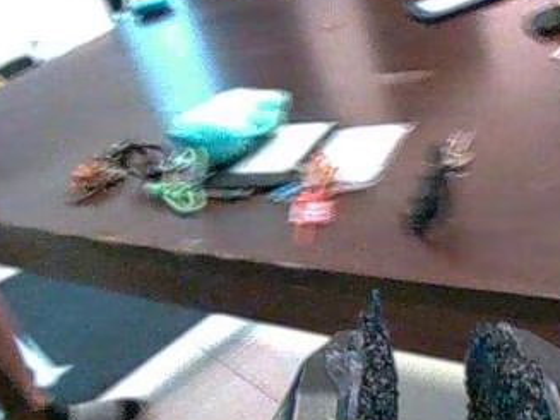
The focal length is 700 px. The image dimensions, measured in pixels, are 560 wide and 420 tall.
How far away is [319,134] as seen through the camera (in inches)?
20.95

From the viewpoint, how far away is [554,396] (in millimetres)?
79

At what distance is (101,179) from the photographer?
0.61 metres

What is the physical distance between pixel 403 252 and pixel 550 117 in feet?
0.52

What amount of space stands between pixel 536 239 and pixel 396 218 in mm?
84

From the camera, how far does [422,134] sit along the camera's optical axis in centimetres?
47.6

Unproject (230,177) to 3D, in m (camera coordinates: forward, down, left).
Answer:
(0.514, -0.023, 0.035)

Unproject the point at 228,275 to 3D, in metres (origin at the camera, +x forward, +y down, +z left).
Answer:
(0.426, 0.040, 0.030)

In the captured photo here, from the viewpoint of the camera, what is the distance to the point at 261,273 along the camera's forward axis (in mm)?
406

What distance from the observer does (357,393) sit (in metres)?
0.08

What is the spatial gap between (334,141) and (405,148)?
67 mm

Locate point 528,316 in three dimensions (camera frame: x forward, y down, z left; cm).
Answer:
(29.8, 4.7, -11.1)

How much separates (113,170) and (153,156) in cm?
3.5

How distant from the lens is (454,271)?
12.78 inches

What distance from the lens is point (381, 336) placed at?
0.312 ft

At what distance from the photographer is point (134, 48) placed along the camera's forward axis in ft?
3.54
